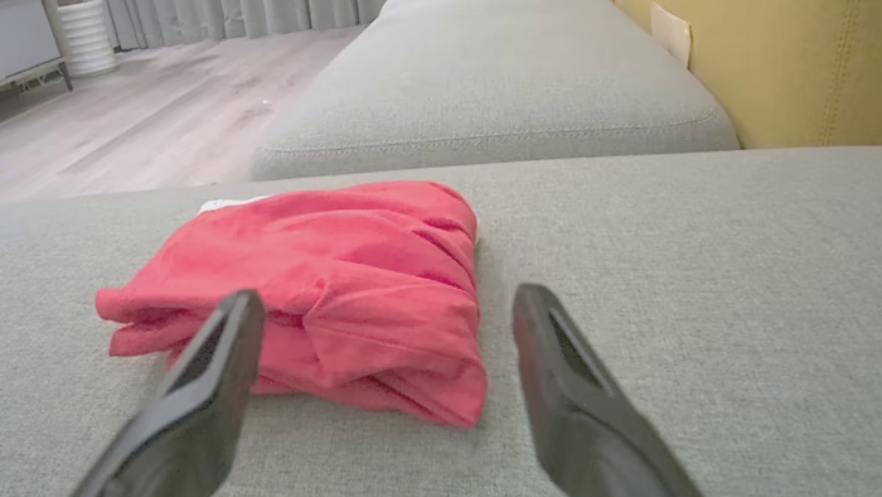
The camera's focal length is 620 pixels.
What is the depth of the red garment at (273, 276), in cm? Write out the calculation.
Real size ≈ 13.9 cm
Endpoints: (155, 257), (478, 309)
Size in pixels = √((478 − 155)² + (309 − 257)²) = 327 px
Distance from the camera = focal length × real size ÷ size in pixels = 620 × 13.9 ÷ 327 = 26.4 cm
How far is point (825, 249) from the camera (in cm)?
30.9
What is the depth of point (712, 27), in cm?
78.5
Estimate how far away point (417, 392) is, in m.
0.226
